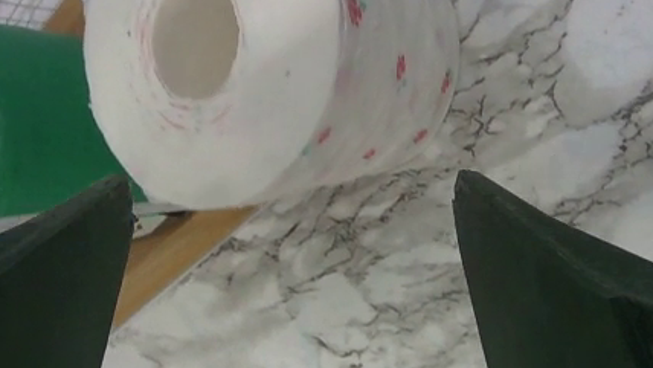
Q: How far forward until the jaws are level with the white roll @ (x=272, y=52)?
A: About 4.7 cm along the axis.
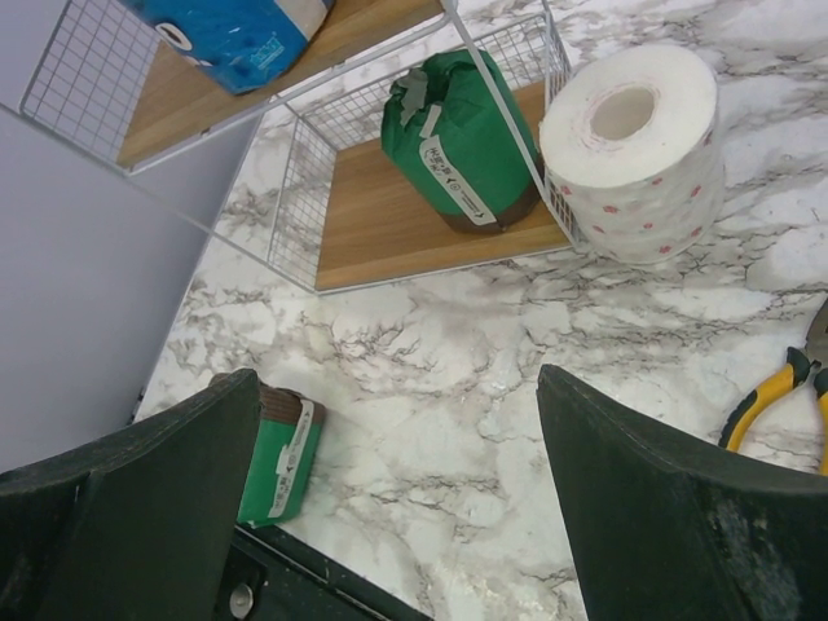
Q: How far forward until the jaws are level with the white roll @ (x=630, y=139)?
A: About 21.0 cm along the axis.
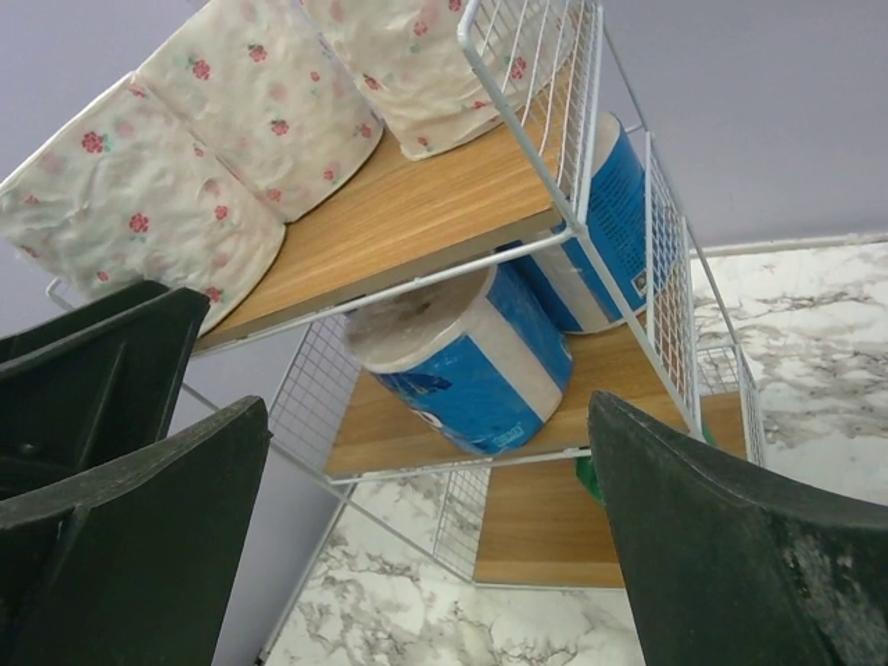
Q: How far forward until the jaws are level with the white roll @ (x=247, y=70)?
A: About 21.8 cm along the axis.
